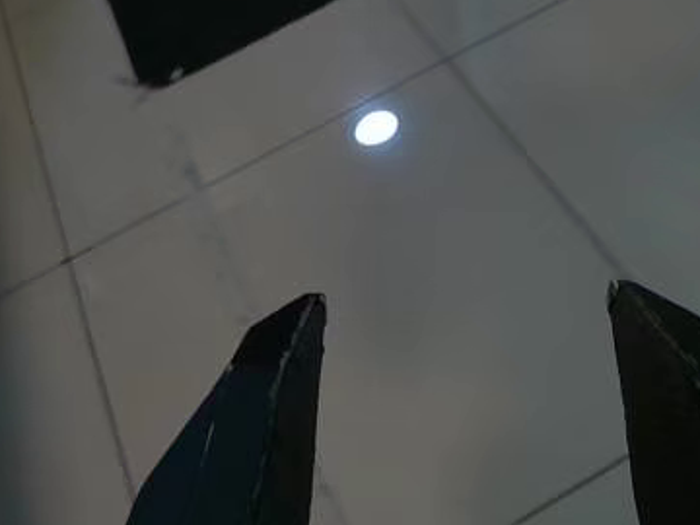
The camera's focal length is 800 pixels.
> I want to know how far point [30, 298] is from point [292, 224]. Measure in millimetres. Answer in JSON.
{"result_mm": 347}
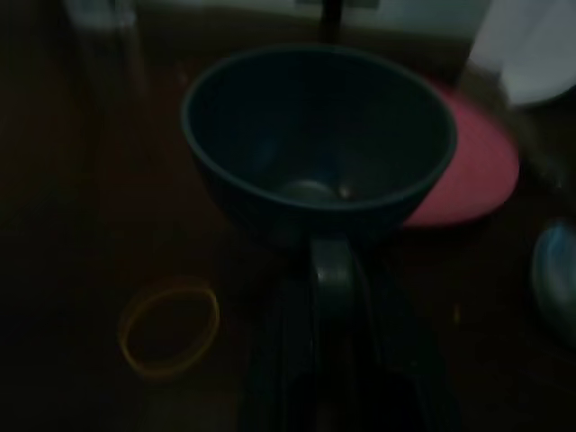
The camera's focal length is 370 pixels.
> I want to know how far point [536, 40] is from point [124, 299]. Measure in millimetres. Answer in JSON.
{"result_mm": 483}
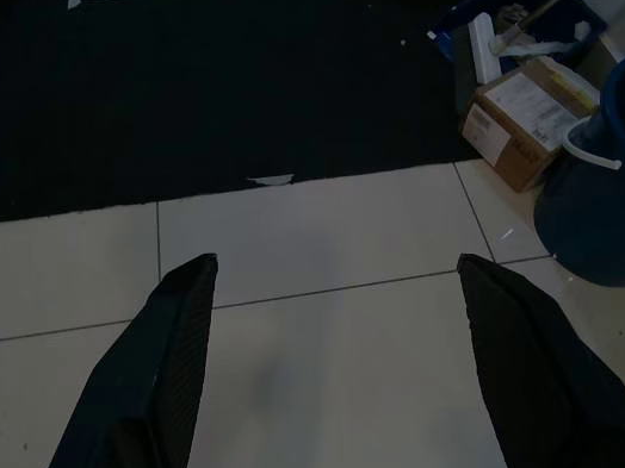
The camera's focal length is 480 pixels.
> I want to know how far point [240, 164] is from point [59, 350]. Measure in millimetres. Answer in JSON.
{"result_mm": 433}
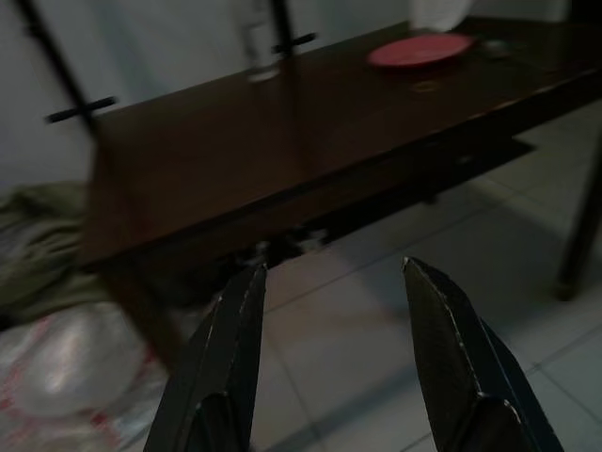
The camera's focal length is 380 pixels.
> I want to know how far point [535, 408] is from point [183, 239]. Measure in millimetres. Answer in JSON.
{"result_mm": 422}
